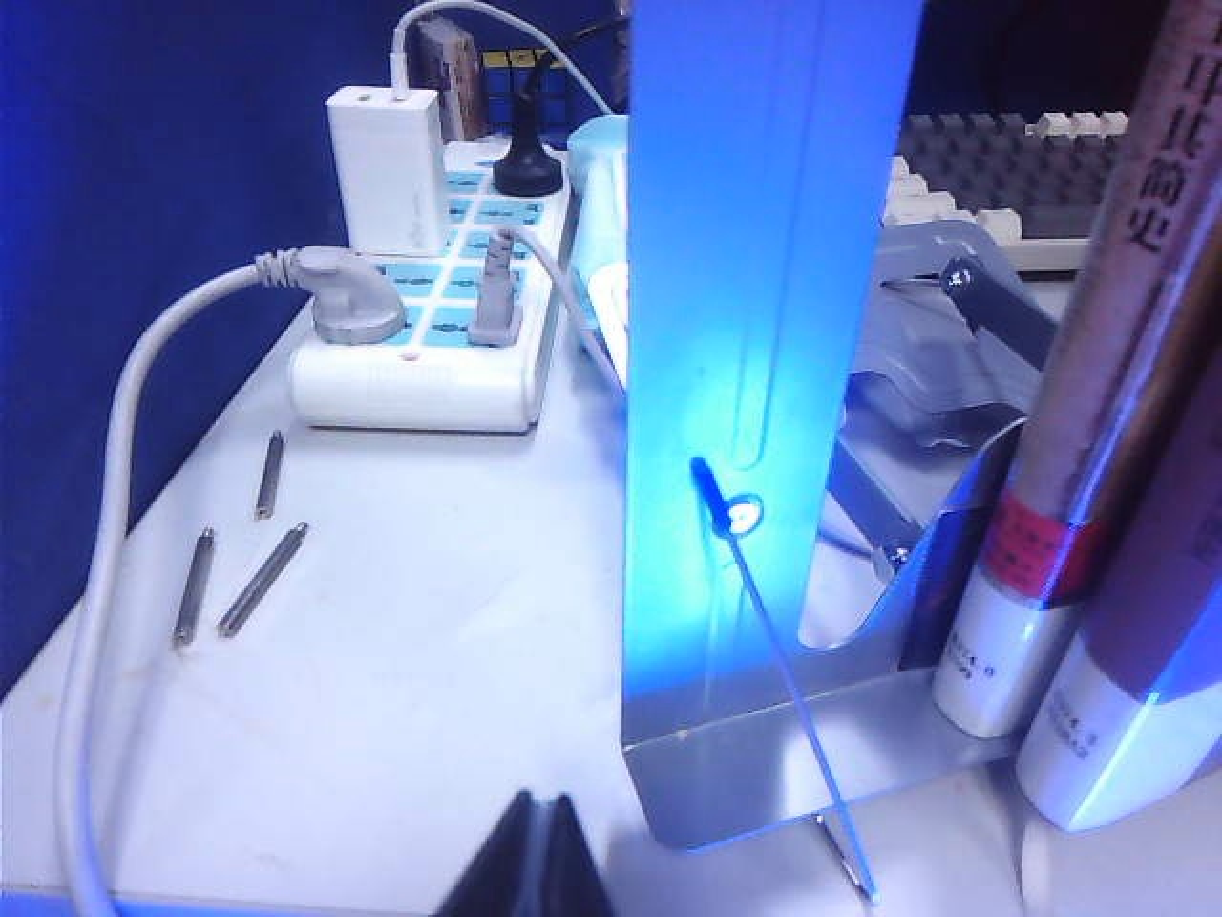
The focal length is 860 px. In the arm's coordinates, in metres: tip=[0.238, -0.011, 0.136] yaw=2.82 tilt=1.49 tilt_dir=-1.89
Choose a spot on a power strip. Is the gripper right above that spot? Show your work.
Power strip: at (432, 316)
Where the gripper would land: below the image
Offset right in the image: about -0.082 m
Offset up in the image: about 0.292 m
Image right, in the arm's axes = (cos(yaw), sin(yaw)) = (cos(2.82), sin(2.82)) = (-0.949, 0.316)
Image up, in the arm's axes = (-sin(yaw), cos(yaw)) = (-0.316, -0.949)
Move = offset right * image right + offset up * image up = -0.082 * (-0.949, 0.316) + 0.292 * (-0.316, -0.949) = (-0.014, -0.303) m
Target = tip + move = (0.238, -0.011) + (-0.014, -0.303) = (0.224, -0.314) m
Length of the move = sqrt((-0.014)^2 + (-0.303)^2) = 0.303 m
Lined up (within 0.02 m)? 0.303 >= 0.02, so no
